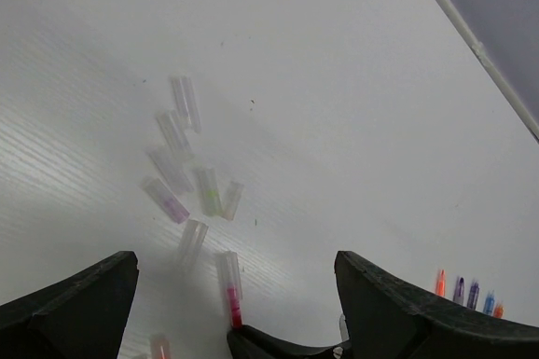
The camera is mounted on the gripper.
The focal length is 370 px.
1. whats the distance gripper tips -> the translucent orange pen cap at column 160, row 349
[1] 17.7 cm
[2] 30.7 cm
1
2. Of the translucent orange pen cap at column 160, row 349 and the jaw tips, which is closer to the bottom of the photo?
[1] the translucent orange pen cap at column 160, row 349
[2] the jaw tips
1
